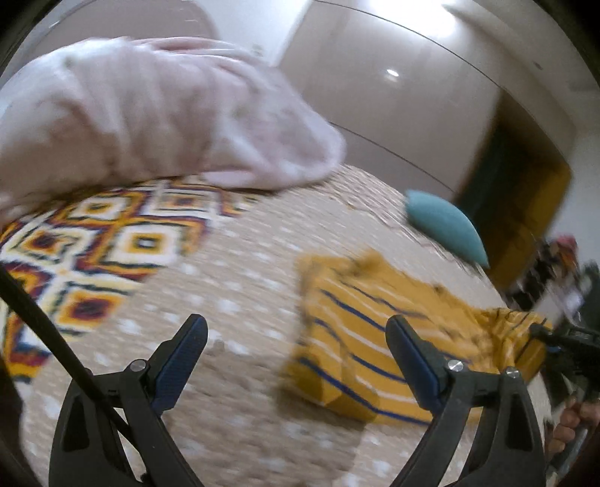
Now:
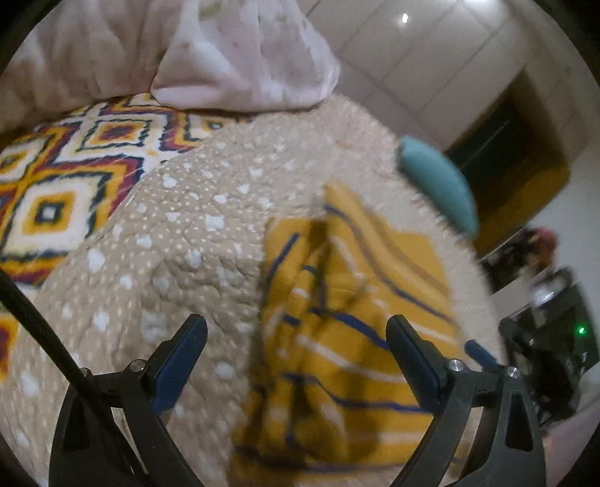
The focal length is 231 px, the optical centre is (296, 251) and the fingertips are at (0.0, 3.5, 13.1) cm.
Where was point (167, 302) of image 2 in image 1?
[238, 294]
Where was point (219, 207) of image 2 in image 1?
[266, 249]
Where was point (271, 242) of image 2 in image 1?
[302, 268]
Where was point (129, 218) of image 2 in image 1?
[209, 251]
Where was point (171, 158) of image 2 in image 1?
[227, 220]
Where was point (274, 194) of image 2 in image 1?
[301, 243]
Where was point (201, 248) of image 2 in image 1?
[257, 270]
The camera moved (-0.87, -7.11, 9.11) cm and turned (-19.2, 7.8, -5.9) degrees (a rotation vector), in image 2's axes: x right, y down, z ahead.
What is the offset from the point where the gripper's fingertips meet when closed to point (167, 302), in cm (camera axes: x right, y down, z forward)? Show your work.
Match in image 1: (238, 294)
Lens distortion: noticeable, but triangulation still works here
With the camera's turn undone = (238, 294) rotated by (19.2, -7.8, 5.9) degrees = (203, 208)
Disparity in y = 208 - 302 = -94 px
Pixels from centre = 208 - 251 = -43 px
Depth = (focal length × move down - pixels from centre × move ahead) / disparity = (231 × (-7.11) - (-43) × 9.11) / (-94) = (-1642.41 - (-391.73)) / (-94) = -1250.68 / (-94) = 13.3 cm
Right of the camera ≈ -8.5 cm
Down from the camera ≈ 3.4 cm
Offset = (right, down, depth) - fingertips = (-8.5, 3.4, 13.3) - (0.0, 3.5, 13.1) = (-8.5, -0.1, 0.2) cm
Would closing now pinch that exact spot? no
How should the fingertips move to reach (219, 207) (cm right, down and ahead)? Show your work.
Match in image 1: (266, 249)
Lens distortion: small
With the camera's turn undone = (266, 249) rotated by (19.2, -7.8, 5.9) degrees = (235, 162)
Disparity in y = 162 - 207 = -45 px
Pixels from centre = 162 - 251 = -89 px
Depth = (focal length × move down - pixels from centre × move ahead) / disparity = (231 × (-7.11) - (-89) × 9.11) / (-45) = (-1642.41 - (-810.79)) / (-45) = -831.62 / (-45) = 18.5 cm
Right of the camera ≈ -6.4 cm
Down from the camera ≈ -3.7 cm
Offset = (right, down, depth) - fingertips = (-6.4, -3.7, 18.5) - (0.0, 3.5, 13.1) = (-6.4, -7.2, 5.4) cm
Would closing now pinch that exact spot? no
